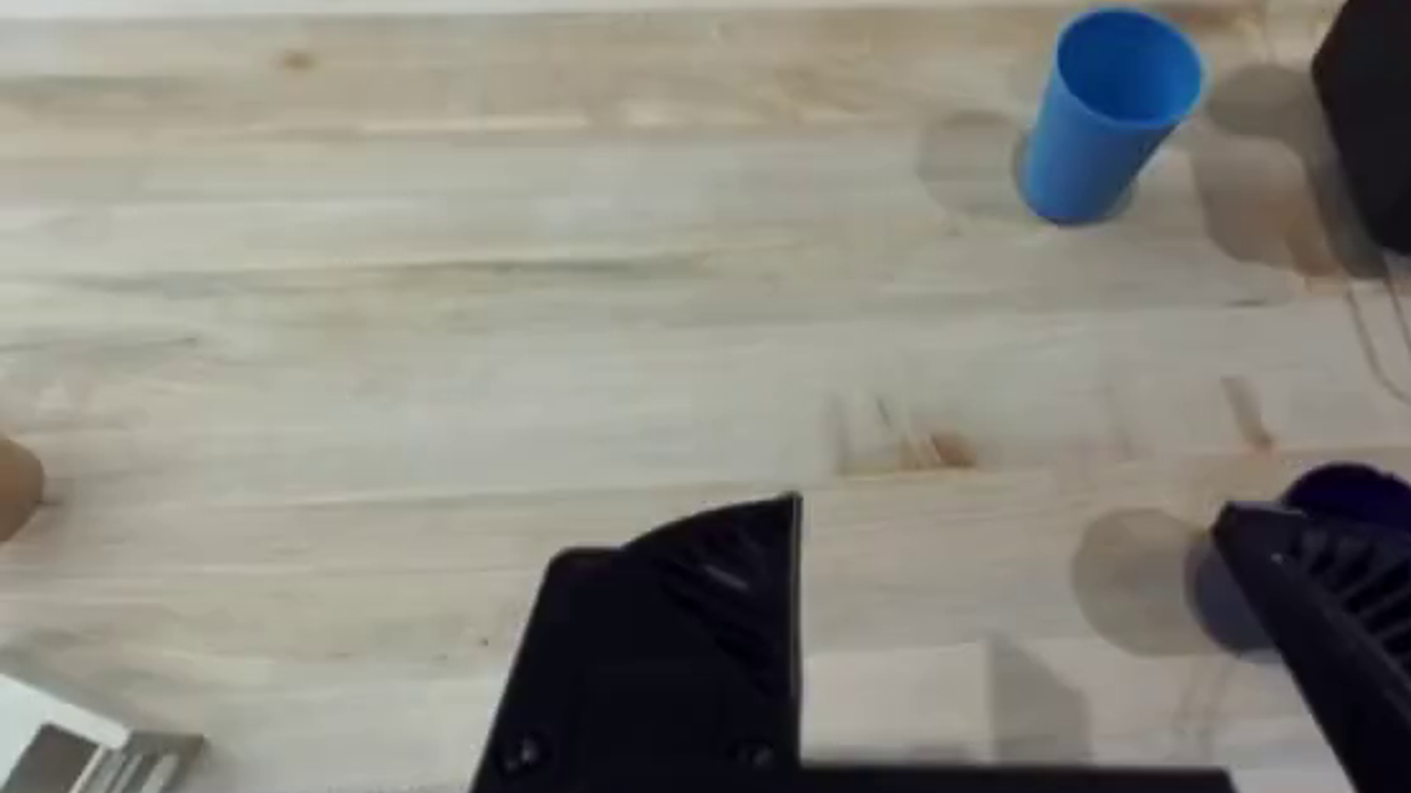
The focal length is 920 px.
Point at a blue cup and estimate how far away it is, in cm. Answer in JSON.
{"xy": [1127, 74], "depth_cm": 50.4}
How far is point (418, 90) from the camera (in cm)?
56.2
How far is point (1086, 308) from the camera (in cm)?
52.9
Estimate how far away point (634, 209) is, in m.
0.538
